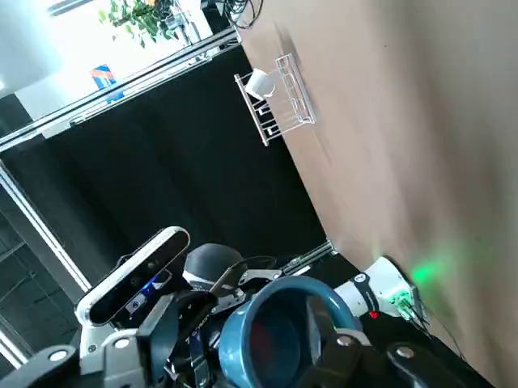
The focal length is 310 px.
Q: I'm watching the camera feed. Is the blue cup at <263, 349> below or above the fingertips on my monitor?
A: Below.
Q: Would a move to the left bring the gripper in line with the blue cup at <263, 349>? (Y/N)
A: N.
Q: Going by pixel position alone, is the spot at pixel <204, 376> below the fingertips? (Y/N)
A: Y.
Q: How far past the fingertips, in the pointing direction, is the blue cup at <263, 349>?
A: 24 millimeters.
